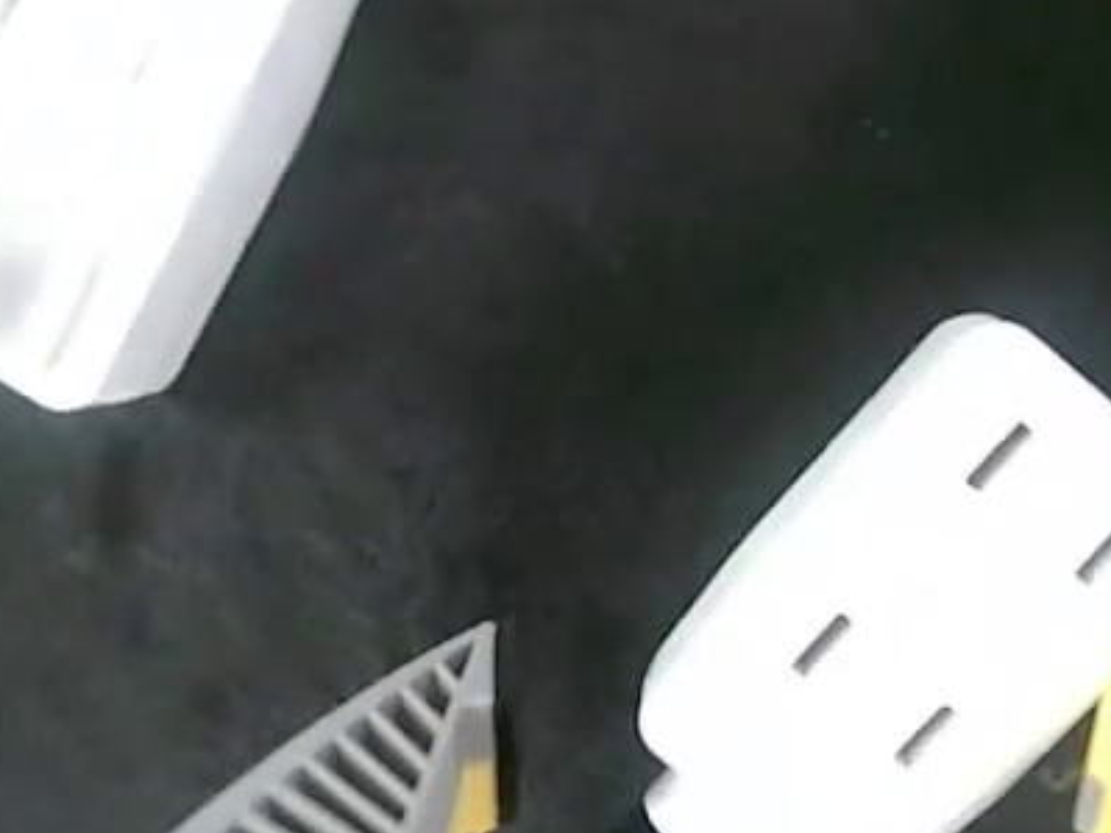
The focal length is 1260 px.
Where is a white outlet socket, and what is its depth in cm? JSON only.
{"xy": [939, 608], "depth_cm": 11.1}
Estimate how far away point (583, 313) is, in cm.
12.6
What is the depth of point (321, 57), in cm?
12.0
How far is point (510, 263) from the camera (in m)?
0.126
